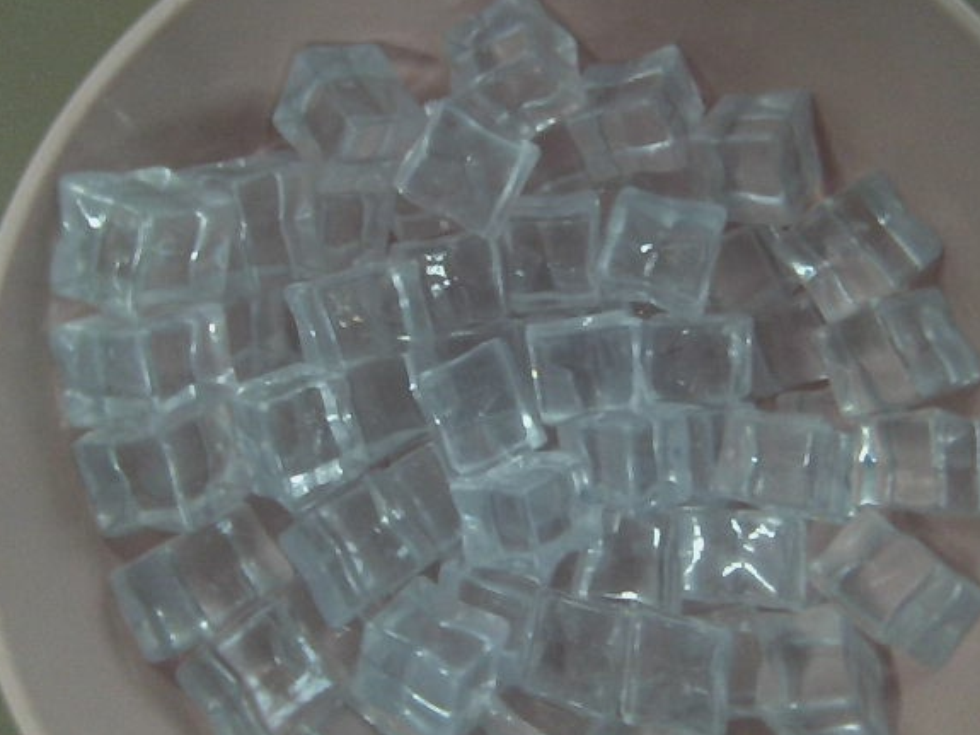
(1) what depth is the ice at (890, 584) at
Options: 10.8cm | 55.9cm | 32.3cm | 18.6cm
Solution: 18.6cm
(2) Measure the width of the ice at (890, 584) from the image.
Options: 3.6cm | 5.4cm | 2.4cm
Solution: 2.4cm
